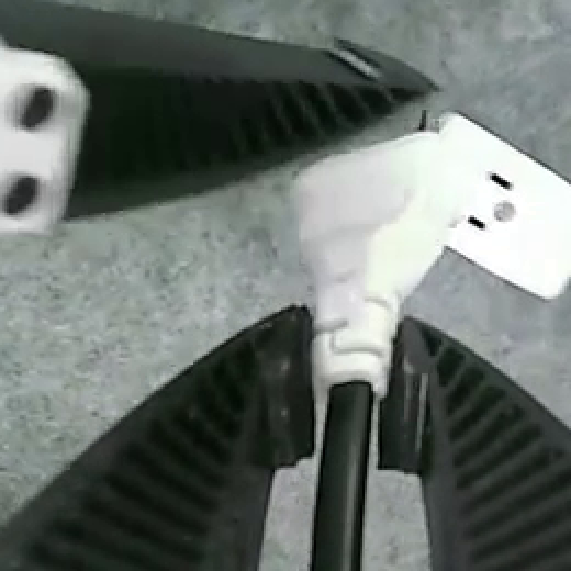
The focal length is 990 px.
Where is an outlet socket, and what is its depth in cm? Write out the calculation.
Position in the image: (532, 220)
Opposite edges: (478, 265), (541, 164)
Apparent size = sqrt((541 - 478)^2 + (265 - 164)^2) = 119 px
True size: about 3.0 cm
Depth = focal length * true size / apparent size = 990 * 3.0 / 119 = 25.0 cm
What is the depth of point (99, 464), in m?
0.094
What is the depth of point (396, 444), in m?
0.115
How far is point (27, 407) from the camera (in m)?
0.262
